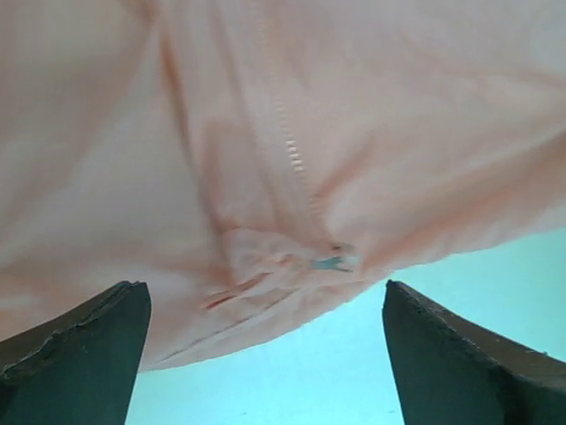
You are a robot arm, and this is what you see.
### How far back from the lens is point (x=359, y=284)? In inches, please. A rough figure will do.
10in

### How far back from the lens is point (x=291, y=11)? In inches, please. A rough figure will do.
8in

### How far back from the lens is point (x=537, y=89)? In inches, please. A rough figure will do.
9in

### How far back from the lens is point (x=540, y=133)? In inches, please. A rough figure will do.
10in

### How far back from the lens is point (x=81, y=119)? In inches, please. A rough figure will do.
8in

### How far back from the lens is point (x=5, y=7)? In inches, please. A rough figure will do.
8in

